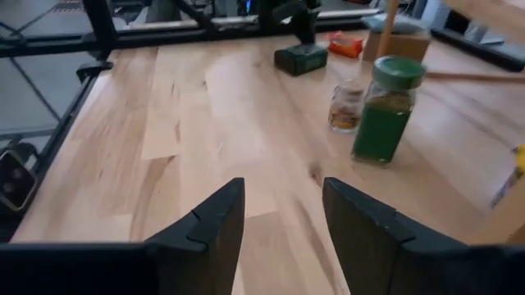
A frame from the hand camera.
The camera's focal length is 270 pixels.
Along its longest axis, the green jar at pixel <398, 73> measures 4.3 in.
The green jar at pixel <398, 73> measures 1.6 in across.
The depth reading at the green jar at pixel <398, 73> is 9.1 in.
